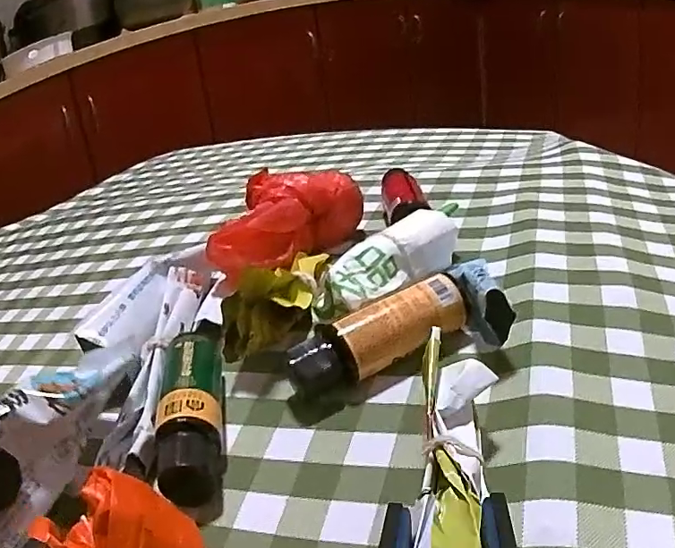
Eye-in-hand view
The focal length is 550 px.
1. Depth-wise, which is further back, the surface at (559, 376) or the surface at (575, 230)?
A. the surface at (559, 376)
B. the surface at (575, 230)
B. the surface at (575, 230)
2. Find the real distance, not the image one, between the surface at (116, 540) and the surface at (361, 99).
A. 3654 millimeters
B. 818 millimeters
C. 1729 millimeters
C. 1729 millimeters
3. how far between the surface at (618, 274) and the surface at (122, 249)
A. 328 millimeters
B. 160 millimeters
A. 328 millimeters
4. If I'm looking through this camera, how far away is the surface at (534, 355)?
A. 86 millimeters
B. 184 millimeters
B. 184 millimeters
5. Depth to the surface at (122, 249), please.
A. 180 millimeters
B. 387 millimeters
C. 264 millimeters
B. 387 millimeters
6. farther from camera: the surface at (618, 274) or the surface at (116, 540)?
A. the surface at (116, 540)
B. the surface at (618, 274)
B. the surface at (618, 274)
7. Say the depth of the surface at (361, 99).
A. 1722 millimeters
B. 3298 millimeters
A. 1722 millimeters
